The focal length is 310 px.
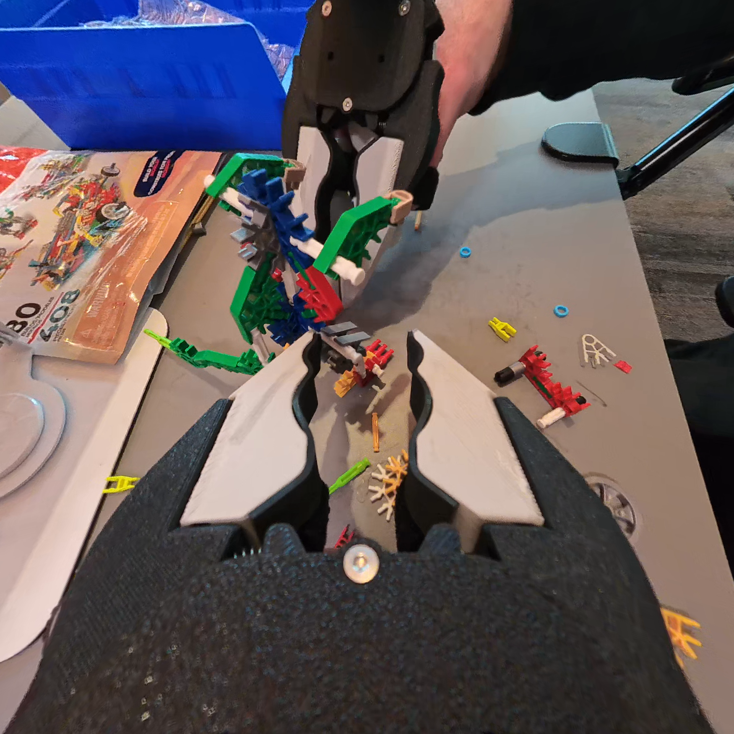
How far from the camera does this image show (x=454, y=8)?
169mm

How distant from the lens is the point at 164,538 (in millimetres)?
58

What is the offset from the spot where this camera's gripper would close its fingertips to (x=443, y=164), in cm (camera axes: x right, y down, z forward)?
(8.0, -19.5, 16.9)

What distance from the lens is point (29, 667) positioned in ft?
0.530

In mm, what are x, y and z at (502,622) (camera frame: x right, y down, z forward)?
(20, 37, 45)

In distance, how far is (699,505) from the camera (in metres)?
0.178

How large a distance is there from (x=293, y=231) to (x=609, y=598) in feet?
0.429

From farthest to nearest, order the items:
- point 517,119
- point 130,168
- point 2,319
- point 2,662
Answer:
point 517,119, point 130,168, point 2,319, point 2,662

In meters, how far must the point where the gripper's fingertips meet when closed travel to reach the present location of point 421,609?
0.118

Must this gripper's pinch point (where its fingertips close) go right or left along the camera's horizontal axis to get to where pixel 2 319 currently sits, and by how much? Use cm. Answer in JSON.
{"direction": "left", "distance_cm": 29.9}

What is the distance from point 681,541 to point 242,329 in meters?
0.262

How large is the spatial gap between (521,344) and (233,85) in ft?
1.133

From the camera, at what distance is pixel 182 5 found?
33.6cm

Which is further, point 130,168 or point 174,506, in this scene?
point 130,168

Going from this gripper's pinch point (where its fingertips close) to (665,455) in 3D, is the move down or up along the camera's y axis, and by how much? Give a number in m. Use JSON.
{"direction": "down", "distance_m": 0.070}

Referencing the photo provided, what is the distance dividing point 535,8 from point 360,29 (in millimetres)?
120

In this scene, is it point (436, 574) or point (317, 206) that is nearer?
point (436, 574)

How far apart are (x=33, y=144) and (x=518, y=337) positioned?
0.591 metres

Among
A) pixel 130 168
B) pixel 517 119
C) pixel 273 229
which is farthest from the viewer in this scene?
pixel 517 119

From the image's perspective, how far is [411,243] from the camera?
276 millimetres

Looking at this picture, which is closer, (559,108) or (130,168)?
(130,168)

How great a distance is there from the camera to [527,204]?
11.42 inches

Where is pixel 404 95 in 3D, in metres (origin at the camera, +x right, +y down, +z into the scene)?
(0.019, -0.135, 0.154)

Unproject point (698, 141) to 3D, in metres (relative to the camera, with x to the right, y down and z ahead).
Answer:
(0.341, -0.232, 0.317)

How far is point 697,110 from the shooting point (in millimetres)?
1538

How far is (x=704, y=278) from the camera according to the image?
1.111 meters

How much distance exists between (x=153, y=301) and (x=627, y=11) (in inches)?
15.25
